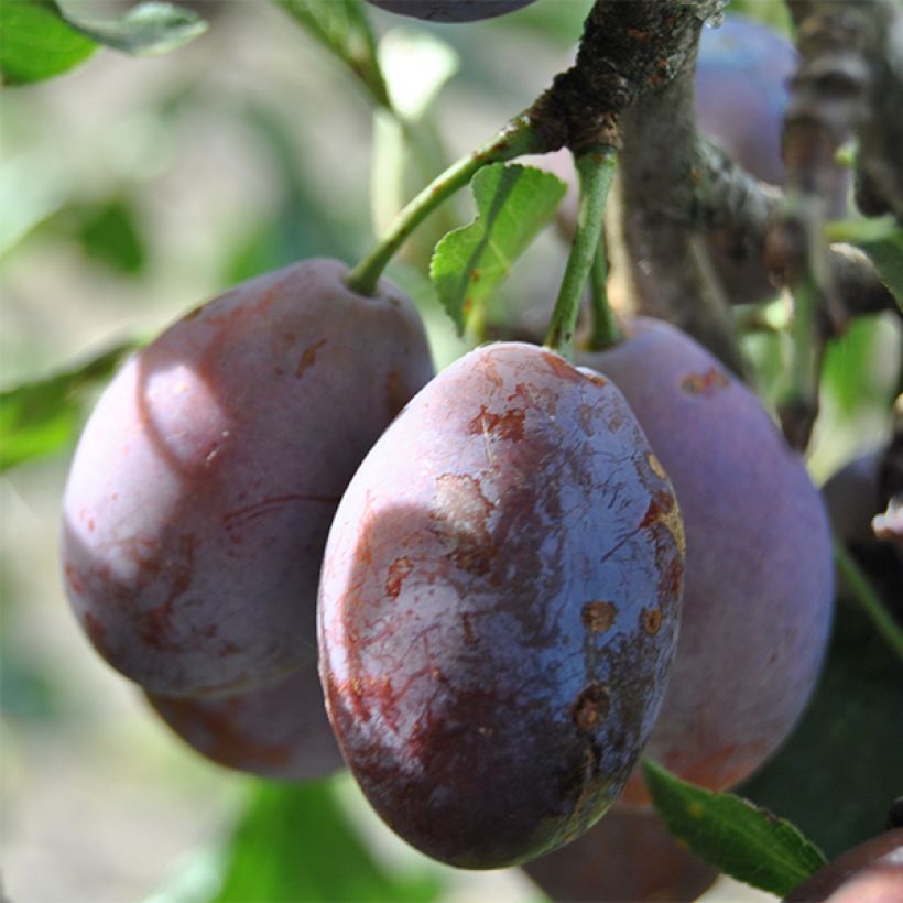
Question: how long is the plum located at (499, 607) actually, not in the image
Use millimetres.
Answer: Approximately 46 mm.

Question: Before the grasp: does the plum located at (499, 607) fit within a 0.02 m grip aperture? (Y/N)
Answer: N.

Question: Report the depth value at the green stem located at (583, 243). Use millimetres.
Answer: Approximately 213 mm.

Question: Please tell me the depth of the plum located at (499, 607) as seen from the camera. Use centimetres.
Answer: Approximately 19.3 cm.

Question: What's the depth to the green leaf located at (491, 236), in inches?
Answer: Approximately 9.2 in.

